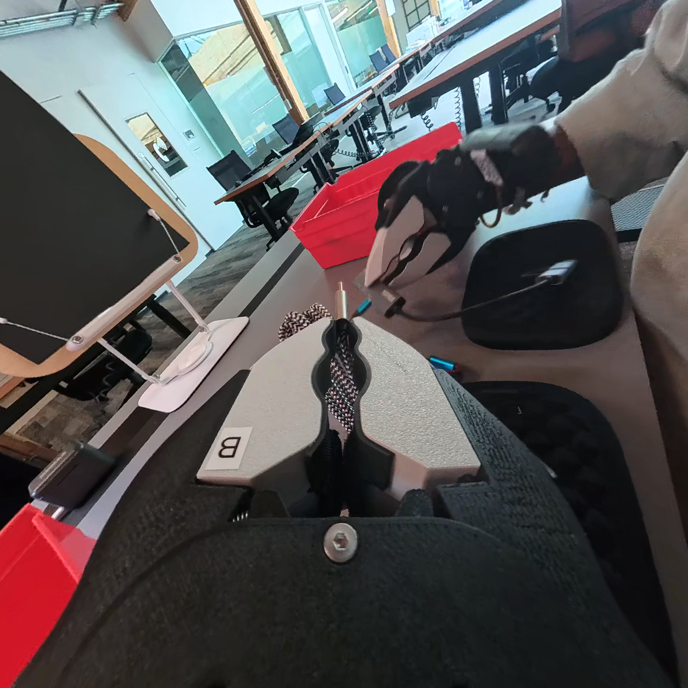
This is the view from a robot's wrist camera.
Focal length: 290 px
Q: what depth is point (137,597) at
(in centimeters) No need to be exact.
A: I'd say 4 centimeters.
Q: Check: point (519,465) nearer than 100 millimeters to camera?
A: Yes
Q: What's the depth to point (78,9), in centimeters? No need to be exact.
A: Estimated at 334 centimeters.
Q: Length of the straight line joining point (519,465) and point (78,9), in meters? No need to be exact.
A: Best guess: 5.97 meters.
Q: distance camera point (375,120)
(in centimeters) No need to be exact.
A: Roughly 462 centimeters.
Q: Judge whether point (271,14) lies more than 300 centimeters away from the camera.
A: Yes
